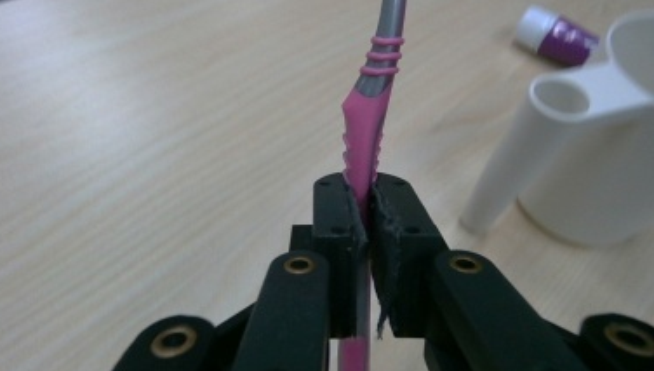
Measured in 3D, the distance from point x=573, y=124 to point x=315, y=72 is 188 millimeters.
From where the picture was taken, point x=253, y=100 is about 265 millimeters away.
The estimated distance from point x=253, y=100 to point x=651, y=263 is 258 millimeters.
Point x=25, y=7 and point x=407, y=239 sit about 404 millimeters from each other.
Out of point x=573, y=124 and point x=407, y=239, closest to the camera is point x=407, y=239.
